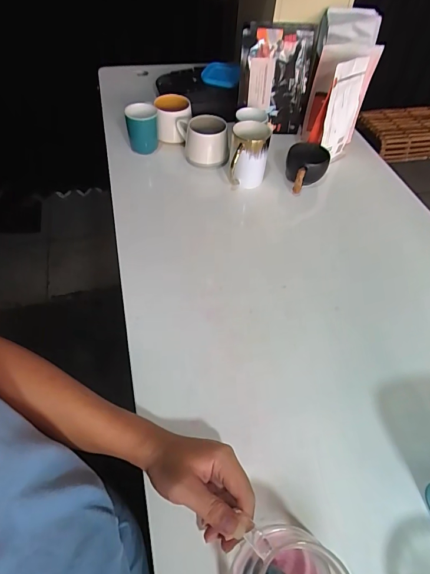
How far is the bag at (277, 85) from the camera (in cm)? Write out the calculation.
Endpoints: (284, 23), (275, 133)
Real size: about 24.5 cm
Size in pixels = sqrt((284 - 275)^2 + (133 - 23)^2) = 110 px
Focal length: about 350 px
Distance from the camera = focal length * real size / size in pixels = 350 * 24.5 / 110 = 78.0 cm
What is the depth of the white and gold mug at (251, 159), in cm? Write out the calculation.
Endpoints: (254, 121), (243, 188)
Real size: about 13.3 cm
Size in pixels = sqrt((254 - 243)^2 + (188 - 121)^2) = 68 px
Distance from the camera = focal length * real size / size in pixels = 350 * 13.3 / 68 = 68.5 cm
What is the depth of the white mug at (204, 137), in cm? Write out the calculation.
Endpoints: (206, 114), (206, 167)
Real size: about 10.9 cm
Size in pixels = 167 - 114 = 53 px
Distance from the camera = focal length * real size / size in pixels = 350 * 10.9 / 53 = 72.0 cm
